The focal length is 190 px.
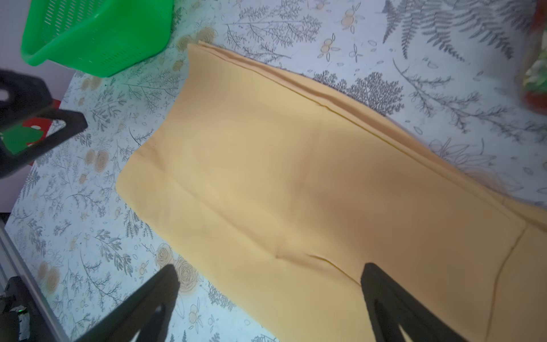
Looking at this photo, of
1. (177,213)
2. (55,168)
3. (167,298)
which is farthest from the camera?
(55,168)

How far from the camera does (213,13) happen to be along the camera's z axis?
0.305 metres

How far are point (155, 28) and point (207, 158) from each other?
8.64 inches

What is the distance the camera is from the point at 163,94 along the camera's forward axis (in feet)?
1.020

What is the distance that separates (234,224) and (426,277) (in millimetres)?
176

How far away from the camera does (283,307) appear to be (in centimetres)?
18.2

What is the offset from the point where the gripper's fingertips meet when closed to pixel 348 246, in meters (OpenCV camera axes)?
(0.071, 0.017, 0.078)

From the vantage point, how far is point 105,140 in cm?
34.9

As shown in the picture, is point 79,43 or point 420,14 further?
point 79,43

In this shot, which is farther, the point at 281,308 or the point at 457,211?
the point at 281,308

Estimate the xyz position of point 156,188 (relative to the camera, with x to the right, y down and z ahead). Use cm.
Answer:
(-16.0, 2.9, 27.1)

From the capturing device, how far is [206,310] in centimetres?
21.1

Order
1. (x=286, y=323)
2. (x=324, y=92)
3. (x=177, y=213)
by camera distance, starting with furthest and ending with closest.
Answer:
(x=177, y=213), (x=324, y=92), (x=286, y=323)

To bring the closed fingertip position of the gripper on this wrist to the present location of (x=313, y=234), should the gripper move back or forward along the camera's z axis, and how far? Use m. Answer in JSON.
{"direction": "forward", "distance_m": 0.090}

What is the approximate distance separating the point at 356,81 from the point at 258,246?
19.1 centimetres

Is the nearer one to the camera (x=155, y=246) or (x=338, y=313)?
(x=338, y=313)

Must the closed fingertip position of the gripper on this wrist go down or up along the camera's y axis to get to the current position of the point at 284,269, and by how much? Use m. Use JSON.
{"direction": "down", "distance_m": 0.044}

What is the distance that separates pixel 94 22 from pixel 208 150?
20.7 centimetres

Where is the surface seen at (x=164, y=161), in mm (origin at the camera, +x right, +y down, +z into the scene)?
(-152, -6, 277)

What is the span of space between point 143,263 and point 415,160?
1.098 feet

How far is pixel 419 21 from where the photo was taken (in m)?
0.188

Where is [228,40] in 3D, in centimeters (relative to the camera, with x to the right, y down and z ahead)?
(-6.1, -17.2, 28.1)

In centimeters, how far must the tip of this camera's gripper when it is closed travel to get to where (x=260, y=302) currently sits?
12.2

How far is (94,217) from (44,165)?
236mm

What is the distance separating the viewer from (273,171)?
0.212 meters

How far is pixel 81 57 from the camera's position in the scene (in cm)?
31.0

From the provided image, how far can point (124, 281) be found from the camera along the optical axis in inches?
10.45
